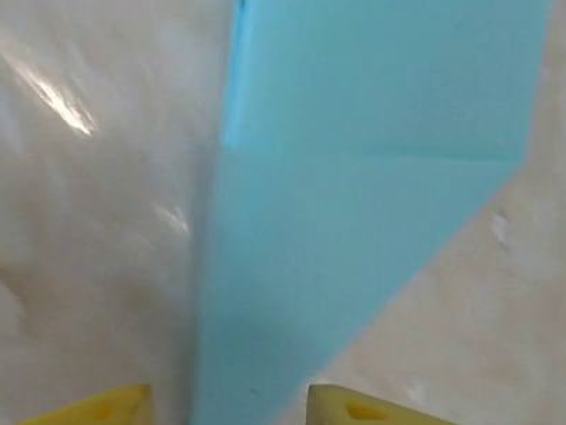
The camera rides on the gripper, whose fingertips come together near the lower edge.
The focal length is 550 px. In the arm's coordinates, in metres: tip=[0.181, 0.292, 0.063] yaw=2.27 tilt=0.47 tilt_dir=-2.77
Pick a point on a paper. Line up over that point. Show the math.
Paper: pixel (393, 20)
Spot straight below the gripper: (196, 335)
Offset right in the image ≈ 0.056 m
Offset up in the image ≈ 0.087 m
Image right, in the arm's axes = (cos(yaw), sin(yaw)) = (cos(2.27), sin(2.27)) = (-0.644, 0.765)
Image up, in the arm's axes = (-sin(yaw), cos(yaw)) = (-0.765, -0.644)
Move = offset right · image right + offset up · image up = 0.056 · (-0.644, 0.765) + 0.087 · (-0.765, -0.644) = (-0.103, -0.013) m
Goal = tip + move = (0.181, 0.292) + (-0.103, -0.013) = (0.078, 0.279) m
Distance to move = √((-0.103)² + (-0.013)²) = 0.104 m
Lined up before the move (within 0.02 m)? 0.104 ≥ 0.02, so no
